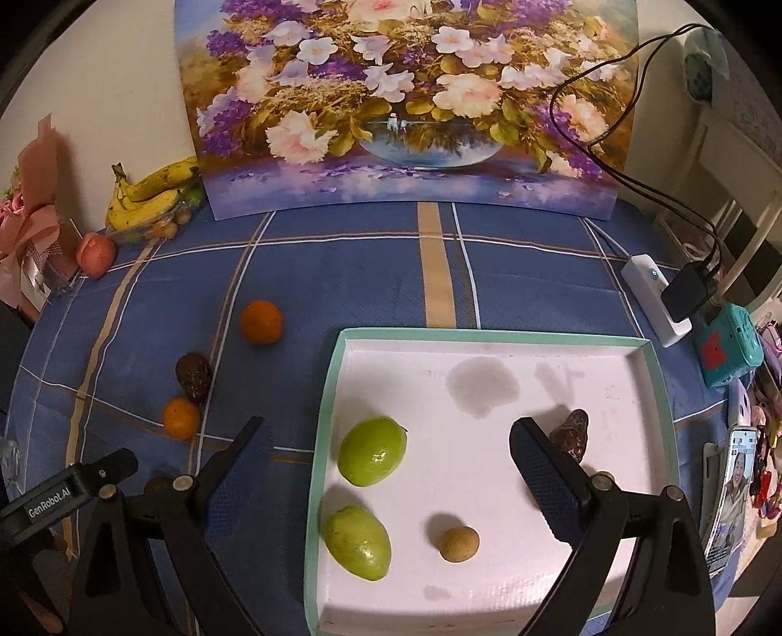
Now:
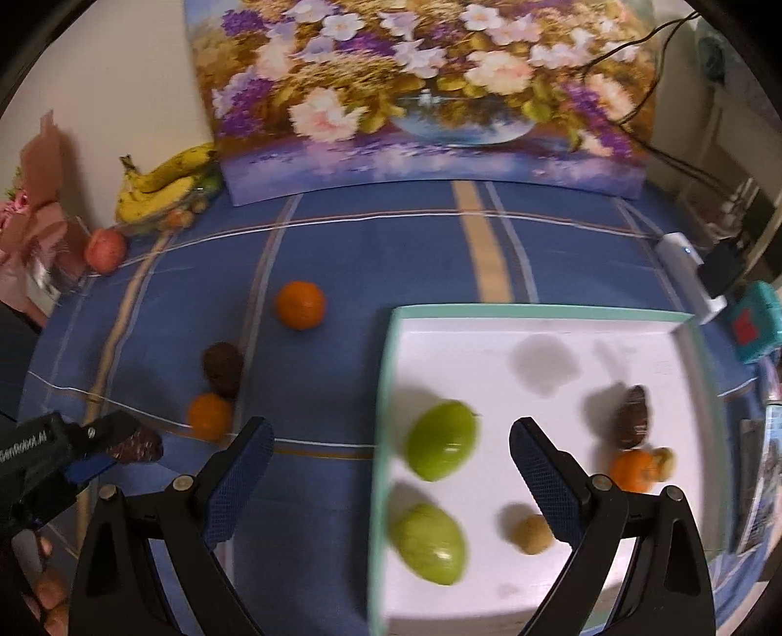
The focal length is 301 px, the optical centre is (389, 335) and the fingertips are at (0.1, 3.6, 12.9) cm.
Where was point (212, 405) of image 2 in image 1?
[184, 408]
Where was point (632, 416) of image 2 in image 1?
[566, 441]
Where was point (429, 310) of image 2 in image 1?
[373, 332]
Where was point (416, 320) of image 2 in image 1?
[361, 341]
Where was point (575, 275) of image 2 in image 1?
[526, 299]
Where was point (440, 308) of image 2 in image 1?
[383, 331]
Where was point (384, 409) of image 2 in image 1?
[325, 421]
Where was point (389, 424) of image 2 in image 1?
[329, 434]
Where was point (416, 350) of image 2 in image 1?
[359, 368]
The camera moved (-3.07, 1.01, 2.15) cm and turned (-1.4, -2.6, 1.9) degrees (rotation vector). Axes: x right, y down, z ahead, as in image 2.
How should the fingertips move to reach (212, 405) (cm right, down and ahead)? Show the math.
Same point in image 1: (184, 408)
Lens distortion: too large to triangulate
Depth by eye: about 18.5 cm
Right of the camera: about -12.7 cm
Down from the camera: about 5.0 cm
Offset = (right, down, depth) - fingertips = (-12.7, 5.0, 18.5) - (0.1, 3.6, 12.9) = (-12.8, 1.4, 5.6) cm
Between the fingers? no
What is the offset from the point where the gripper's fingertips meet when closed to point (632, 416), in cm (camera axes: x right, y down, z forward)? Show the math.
Same point in image 1: (566, 441)
Lens distortion: too large to triangulate
Depth by eye: about 14.4 cm
Right of the camera: about 15.9 cm
Down from the camera: about 5.3 cm
Offset = (right, down, depth) - fingertips = (15.9, 5.3, 14.4) - (0.1, 3.6, 12.9) = (15.8, 1.7, 1.5) cm
Between the fingers? no
